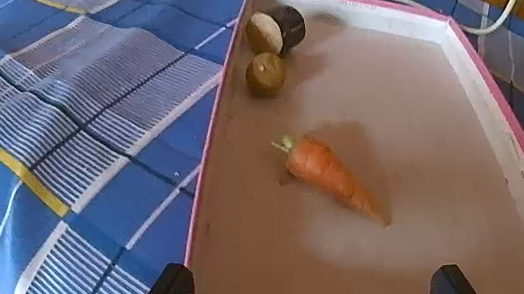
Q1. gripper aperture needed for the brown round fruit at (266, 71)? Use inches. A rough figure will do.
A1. 1 inch

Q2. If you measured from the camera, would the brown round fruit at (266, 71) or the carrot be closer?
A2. the carrot

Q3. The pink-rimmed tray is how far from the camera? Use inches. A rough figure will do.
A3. 7 inches

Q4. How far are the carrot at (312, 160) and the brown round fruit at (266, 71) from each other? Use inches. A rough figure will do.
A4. 3 inches

